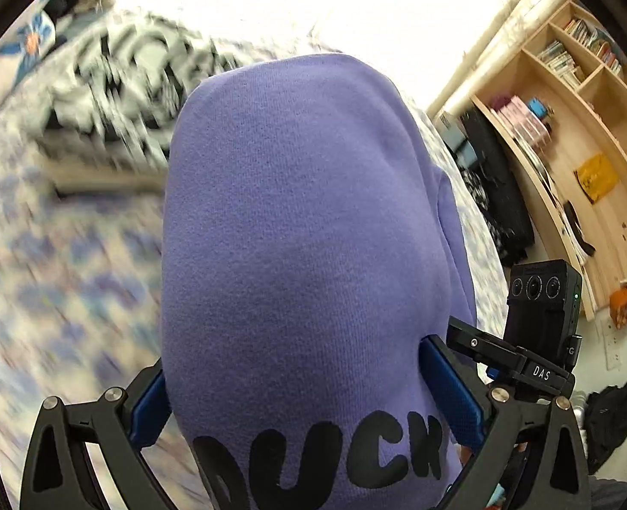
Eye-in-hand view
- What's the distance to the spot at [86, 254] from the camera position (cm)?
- Roughly 24.9 cm
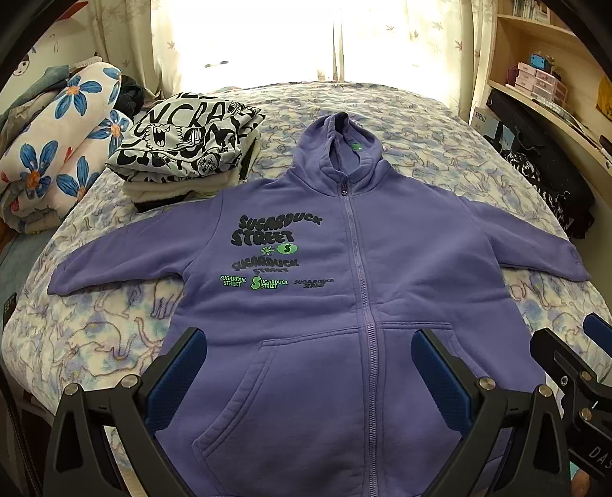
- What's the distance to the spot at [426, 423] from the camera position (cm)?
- Roughly 16.8 cm
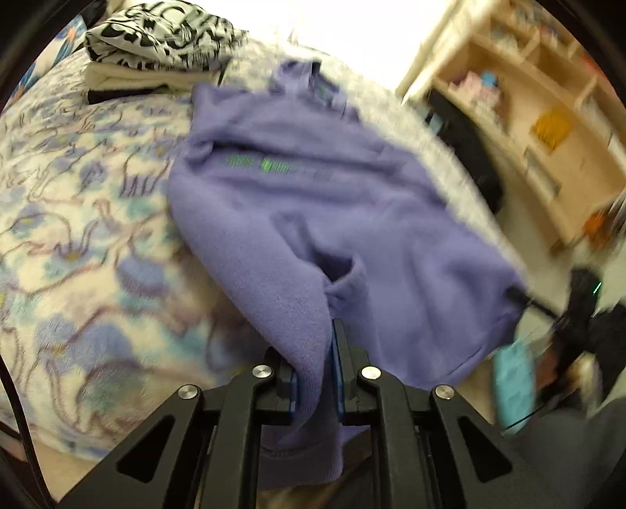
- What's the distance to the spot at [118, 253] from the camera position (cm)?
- Roughly 14.2 cm
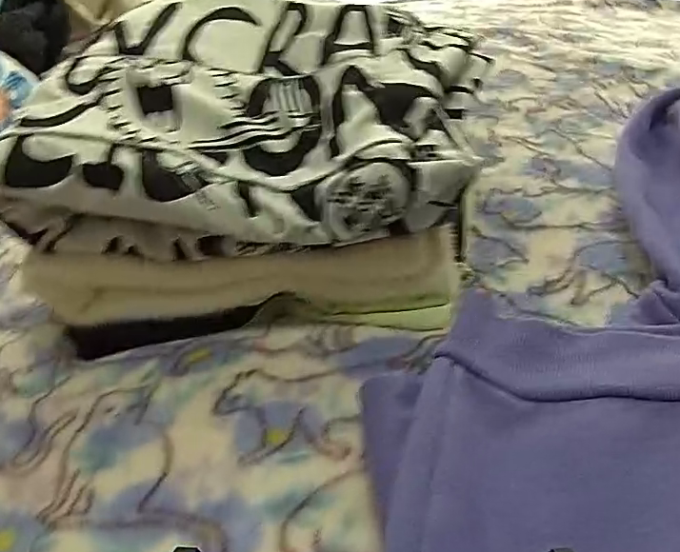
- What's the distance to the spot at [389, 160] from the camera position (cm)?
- Roughly 29.6 cm
